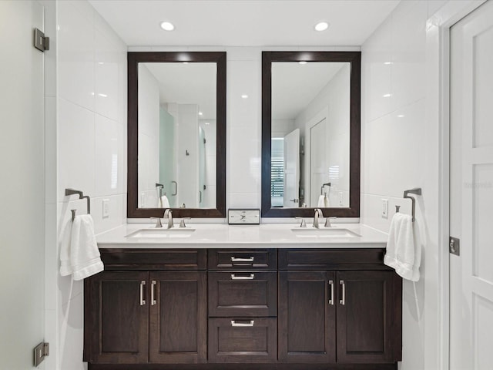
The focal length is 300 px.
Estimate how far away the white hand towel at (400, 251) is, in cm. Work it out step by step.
Opposite edges: (406, 213), (401, 277)
True size ≈ 33.7 cm
Size in pixels = √((406 − 401)² + (277 − 213)²) = 64 px
Distance = focal length × true size ÷ size in pixels = 300 × 33.7 ÷ 64 = 158.0 cm
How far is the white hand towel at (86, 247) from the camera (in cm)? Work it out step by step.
Opposite edges: (76, 215), (90, 276)
True size ≈ 33.1 cm
Size in pixels = √((90 − 76)² + (276 − 215)²) = 63 px
Distance = focal length × true size ÷ size in pixels = 300 × 33.1 ÷ 63 = 157.6 cm
